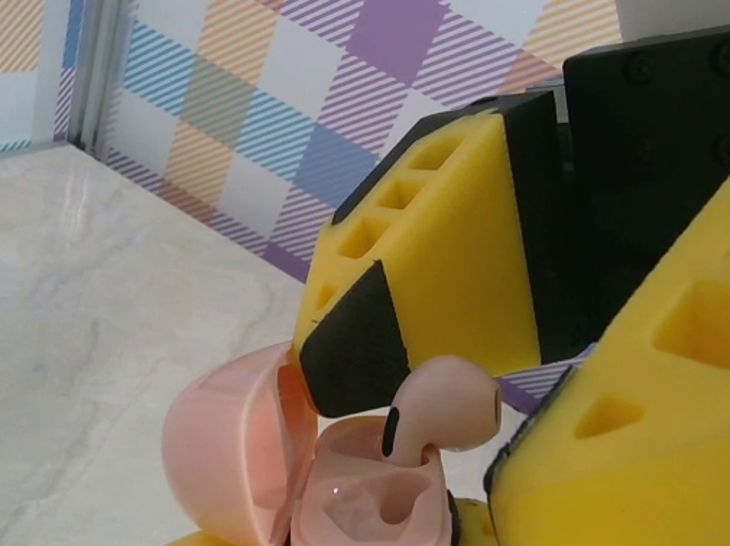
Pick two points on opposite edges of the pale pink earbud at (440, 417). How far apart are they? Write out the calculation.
Actual size ≈ 1.3 cm
Opposite edges: (425, 363), (450, 449)
Size in pixels = √((450 - 425)² + (449 - 363)²) = 90 px
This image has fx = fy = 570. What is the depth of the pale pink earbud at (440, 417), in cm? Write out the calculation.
Depth = focal length × actual size / size in pixels = 570 × 1.3 / 90 = 8.2 cm
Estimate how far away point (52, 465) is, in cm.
38.5
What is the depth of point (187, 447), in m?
0.066
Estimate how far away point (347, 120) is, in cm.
68.2
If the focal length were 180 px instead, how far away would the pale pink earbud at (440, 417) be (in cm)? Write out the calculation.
Depth = focal length × actual size / size in pixels = 180 × 1.3 / 90 = 2.6 cm
